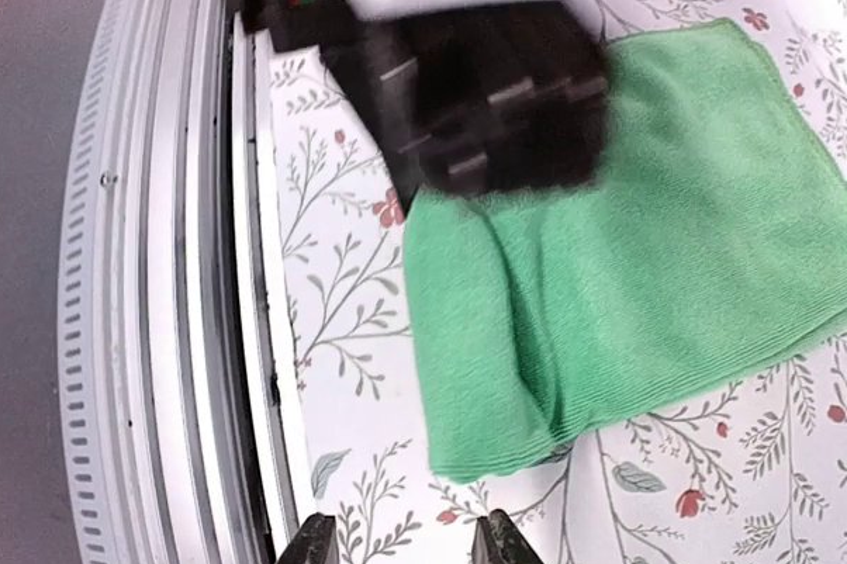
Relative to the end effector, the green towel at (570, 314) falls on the right.
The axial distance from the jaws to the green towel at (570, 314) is 0.087 meters.
